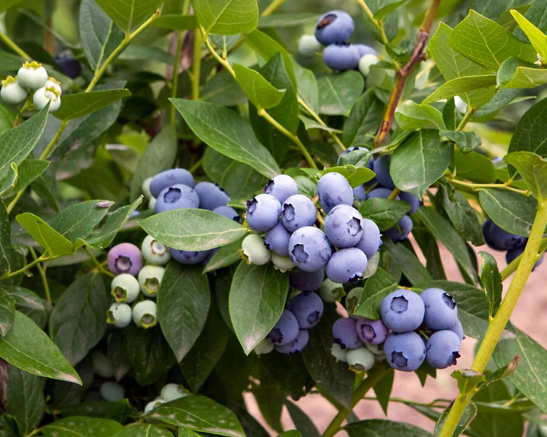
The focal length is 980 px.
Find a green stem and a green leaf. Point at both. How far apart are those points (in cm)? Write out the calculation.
Green stem: at (289, 136), depth ≈ 37.8 cm
Green leaf: at (226, 134), depth ≈ 36.2 cm
Gap across the image ≈ 2.4 cm
Depth gap = 37.8 - 36.2 = 1.6 cm
Distance = √(gap across the image² + depth gap²) = √(2.4² + 1.6²) = 2.9 cm
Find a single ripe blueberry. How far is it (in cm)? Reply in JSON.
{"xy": [402, 311], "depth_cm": 33.0}
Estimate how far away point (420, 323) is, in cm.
33.4
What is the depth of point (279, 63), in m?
0.38
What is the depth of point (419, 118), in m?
0.34
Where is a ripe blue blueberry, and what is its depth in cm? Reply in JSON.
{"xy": [170, 180], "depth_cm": 37.0}
